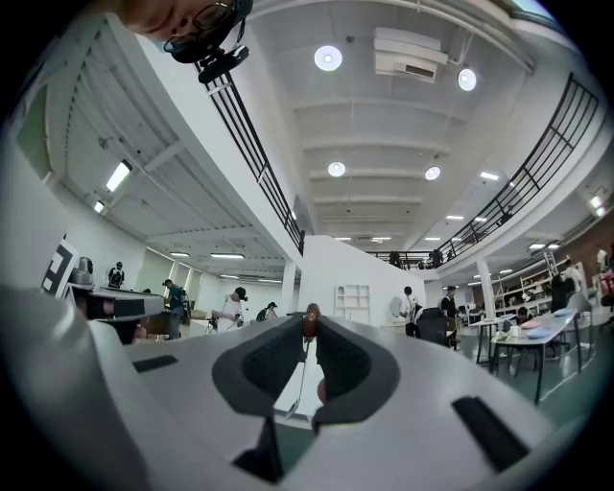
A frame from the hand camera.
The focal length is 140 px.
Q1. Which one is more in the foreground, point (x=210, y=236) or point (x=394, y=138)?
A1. point (x=210, y=236)

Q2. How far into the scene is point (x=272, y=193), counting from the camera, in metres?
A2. 3.21

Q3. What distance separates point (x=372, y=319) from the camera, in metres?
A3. 3.88

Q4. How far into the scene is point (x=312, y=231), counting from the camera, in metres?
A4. 8.06

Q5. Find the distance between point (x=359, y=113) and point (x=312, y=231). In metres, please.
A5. 5.86

